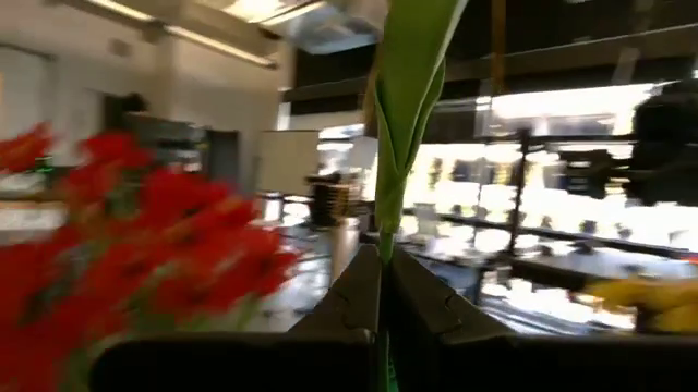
Input: Tell me the distance between point (x=554, y=22) and point (x=156, y=81). In m, please. Digits only.
Output: 4.24
Input: Estimate the distance between the camera and point (x=554, y=22). In m, please. Digits only.
Output: 3.32
Input: Estimate depth: point (x=660, y=51). In m, please. Digits only.
Output: 2.92
